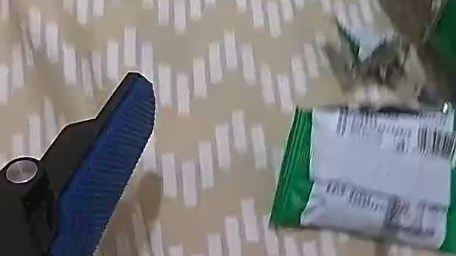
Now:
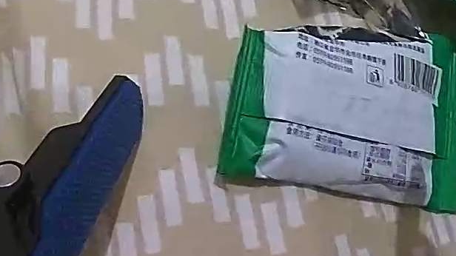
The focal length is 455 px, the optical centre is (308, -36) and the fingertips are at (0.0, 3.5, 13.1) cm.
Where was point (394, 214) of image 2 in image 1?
[411, 255]
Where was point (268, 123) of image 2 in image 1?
[312, 183]
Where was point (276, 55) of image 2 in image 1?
[321, 129]
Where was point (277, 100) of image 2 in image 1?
[320, 165]
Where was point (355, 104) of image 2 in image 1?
[383, 167]
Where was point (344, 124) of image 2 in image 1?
[373, 183]
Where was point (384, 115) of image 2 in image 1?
[407, 176]
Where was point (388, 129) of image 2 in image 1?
[410, 187]
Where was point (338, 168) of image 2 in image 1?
[367, 218]
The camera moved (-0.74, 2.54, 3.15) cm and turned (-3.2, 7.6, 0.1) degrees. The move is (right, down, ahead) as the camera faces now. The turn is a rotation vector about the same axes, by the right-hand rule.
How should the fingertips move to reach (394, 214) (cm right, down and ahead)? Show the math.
Match in image 1: (411, 255)
Lens distortion: too large to triangulate
Depth: about 13.1 cm
Right of the camera: about 2.8 cm
Down from the camera: about 8.2 cm
Offset = (right, down, depth) - fingertips = (2.8, 8.2, 13.1) - (0.0, 3.5, 13.1) = (2.8, 4.7, 0.0) cm
Is that point where the fingertips would close? no
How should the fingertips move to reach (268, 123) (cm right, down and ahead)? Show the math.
Match in image 1: (312, 183)
Lens distortion: too large to triangulate
Depth: about 12.1 cm
Right of the camera: about -1.1 cm
Down from the camera: about 4.4 cm
Offset = (right, down, depth) - fingertips = (-1.1, 4.4, 12.1) - (0.0, 3.5, 13.1) = (-1.1, 0.9, -1.0) cm
Is that point where the fingertips would close? yes
